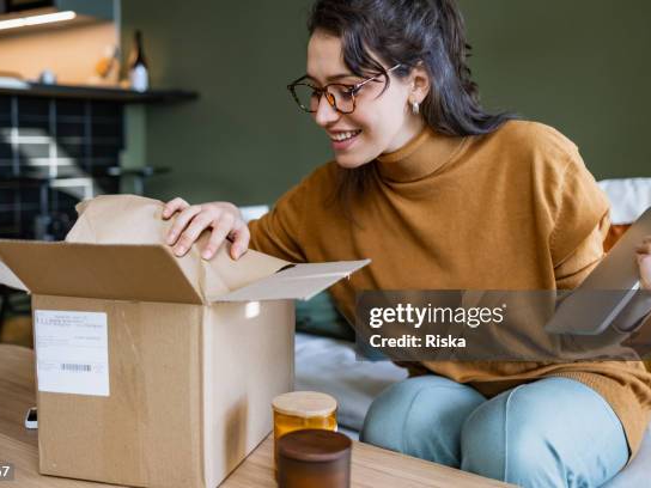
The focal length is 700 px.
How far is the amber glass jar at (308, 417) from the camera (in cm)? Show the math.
Edge pixels: (274, 398), (274, 461)
Real size ≈ 6.9 cm
Size in pixels = 461 - 398 = 63 px
Depth = focal length * real size / size in pixels = 700 * 6.9 / 63 = 76.7 cm
